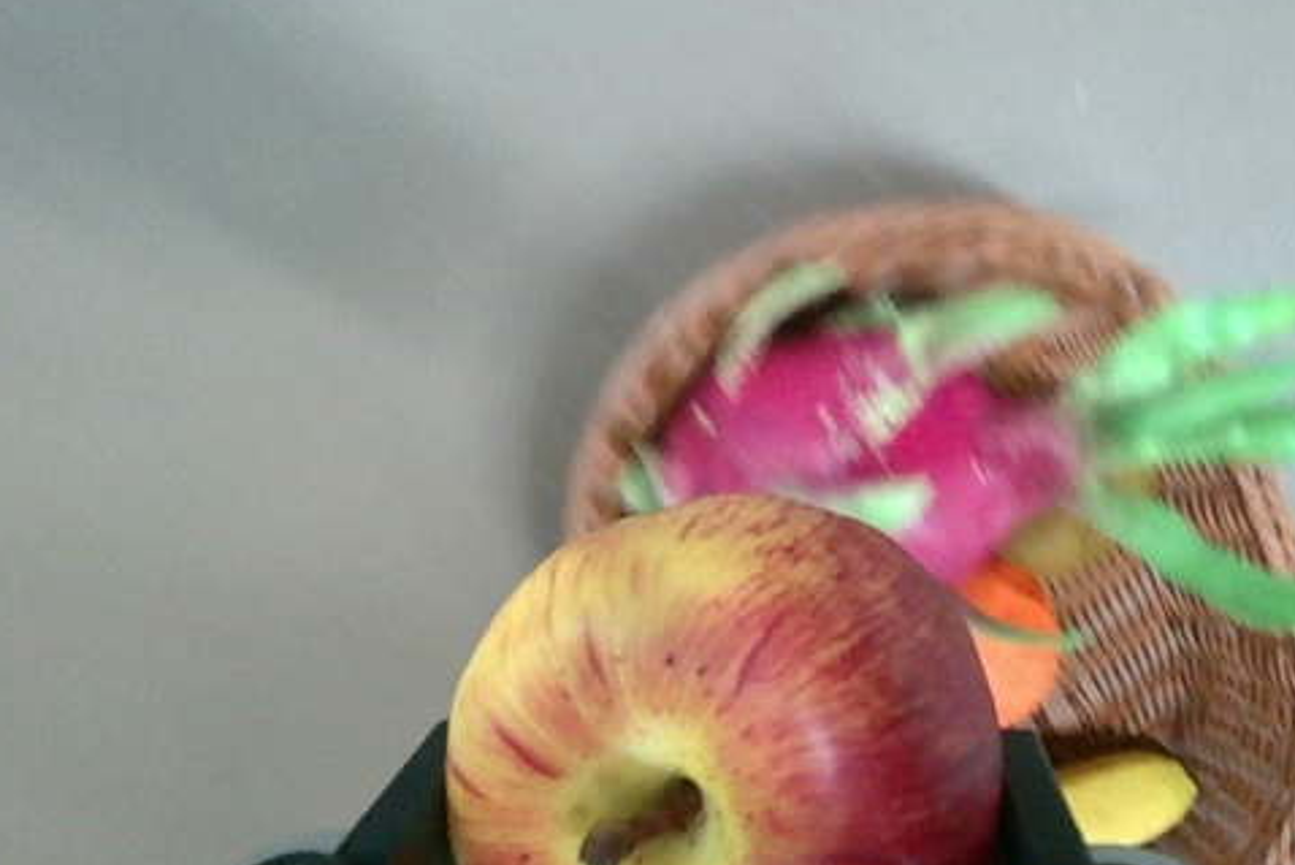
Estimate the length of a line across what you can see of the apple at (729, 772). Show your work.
Actual size ≈ 6.5 cm
Edge pixels: (448, 772), (998, 772)
Size in the image = 998 − 448 = 550 px
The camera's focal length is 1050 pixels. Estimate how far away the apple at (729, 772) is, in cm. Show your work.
Distance from the camera = focal length × actual size ÷ size in the image = 1050 × 6.5 ÷ 550 = 12.4 cm
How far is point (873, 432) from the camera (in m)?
0.299
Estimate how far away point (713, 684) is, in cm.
11.3
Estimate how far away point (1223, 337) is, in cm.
30.5
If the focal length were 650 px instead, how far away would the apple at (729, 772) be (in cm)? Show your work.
Distance from the camera = focal length × actual size ÷ size in the image = 650 × 6.5 ÷ 550 = 7.7 cm
